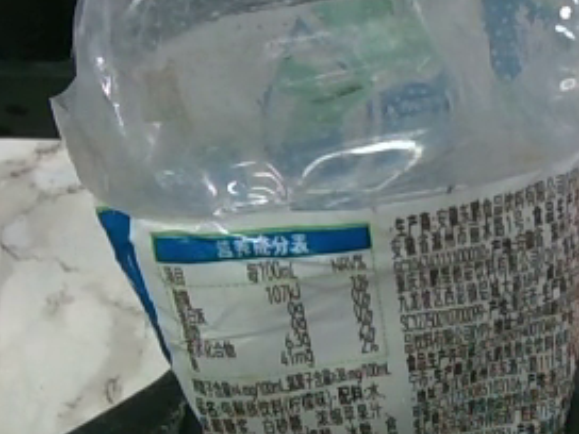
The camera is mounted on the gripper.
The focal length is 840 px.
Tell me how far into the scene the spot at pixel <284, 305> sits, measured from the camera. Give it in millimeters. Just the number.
84
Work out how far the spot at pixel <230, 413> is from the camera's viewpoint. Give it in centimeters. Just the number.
9.2
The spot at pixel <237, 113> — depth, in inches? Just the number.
3.2
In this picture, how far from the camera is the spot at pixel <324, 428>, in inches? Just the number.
3.6
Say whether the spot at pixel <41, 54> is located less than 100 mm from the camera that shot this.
no
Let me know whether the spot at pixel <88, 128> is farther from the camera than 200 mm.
no
